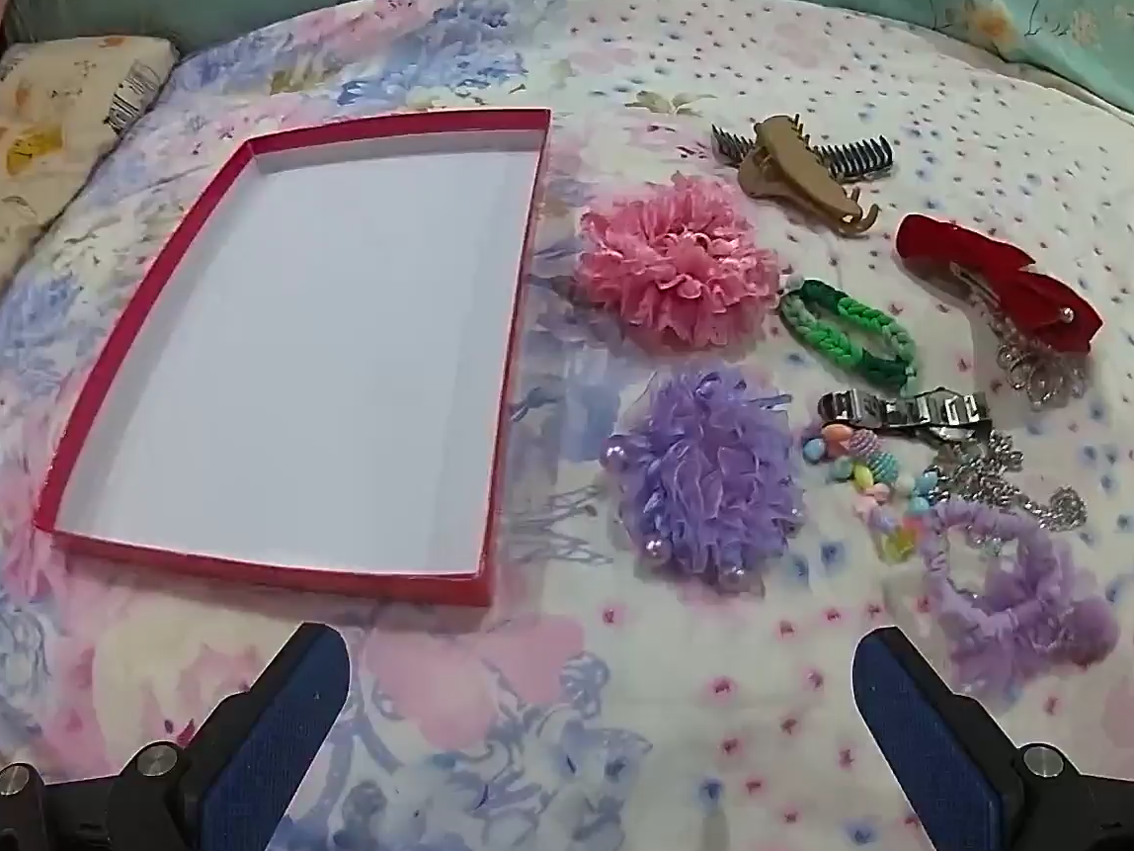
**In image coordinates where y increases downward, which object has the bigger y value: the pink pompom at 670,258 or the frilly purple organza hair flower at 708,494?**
the frilly purple organza hair flower

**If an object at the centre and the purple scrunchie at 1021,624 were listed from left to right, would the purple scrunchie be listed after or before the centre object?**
after

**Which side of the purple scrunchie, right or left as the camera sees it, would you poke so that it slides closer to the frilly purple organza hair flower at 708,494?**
right

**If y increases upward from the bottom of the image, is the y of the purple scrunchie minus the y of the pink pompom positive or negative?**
negative

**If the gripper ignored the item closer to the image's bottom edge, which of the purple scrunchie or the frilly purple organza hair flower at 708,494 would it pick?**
the frilly purple organza hair flower

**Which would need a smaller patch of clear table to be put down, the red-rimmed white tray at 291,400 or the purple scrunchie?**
the purple scrunchie

